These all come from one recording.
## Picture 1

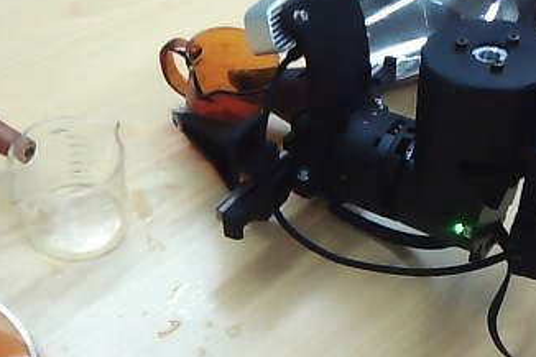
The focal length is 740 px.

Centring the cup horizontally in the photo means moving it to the right.
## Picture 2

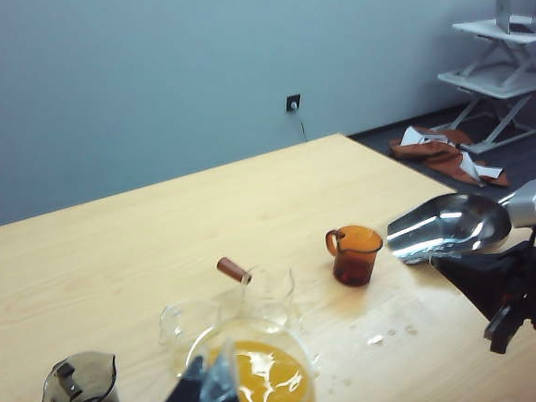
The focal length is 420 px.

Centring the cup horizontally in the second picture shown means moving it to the left.
